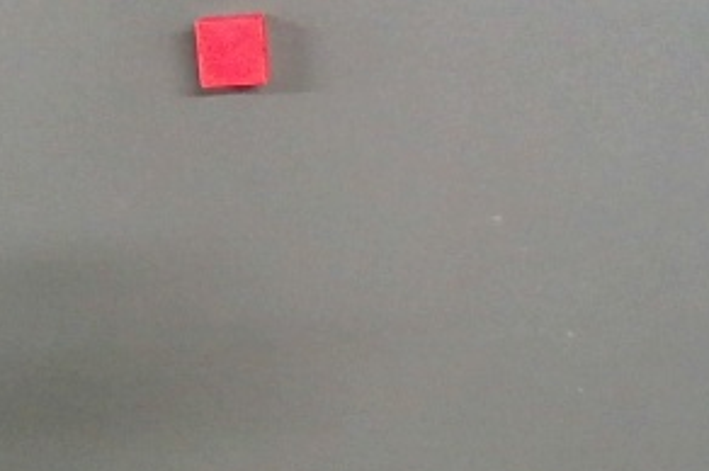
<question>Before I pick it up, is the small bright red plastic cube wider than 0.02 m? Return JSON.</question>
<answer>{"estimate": true}</answer>
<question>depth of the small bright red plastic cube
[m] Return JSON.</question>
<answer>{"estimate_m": 0.518}</answer>
